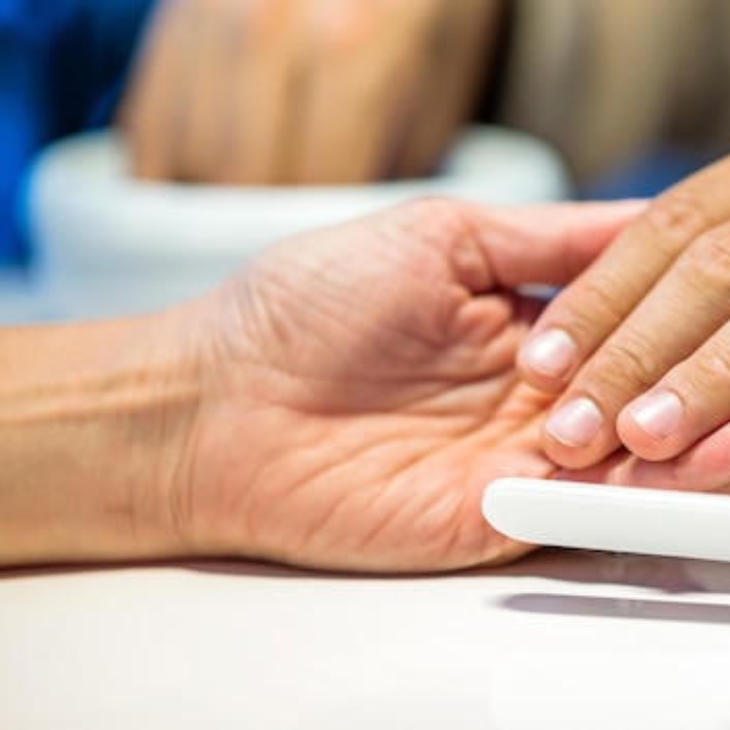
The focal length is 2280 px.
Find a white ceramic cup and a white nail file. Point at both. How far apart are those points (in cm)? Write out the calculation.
White ceramic cup: pixel (222, 226), depth ≈ 66.2 cm
White nail file: pixel (726, 528), depth ≈ 47.1 cm
Gap in the image plane ≈ 15.6 cm
Depth gap = 66.2 - 47.1 = 19.1 cm
Distance = √(gap in the image plane² + depth gap²) = √(15.6² + 19.1²) = 24.7 cm
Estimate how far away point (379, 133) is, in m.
0.716
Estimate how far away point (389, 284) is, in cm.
52.5
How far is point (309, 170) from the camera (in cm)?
71.7
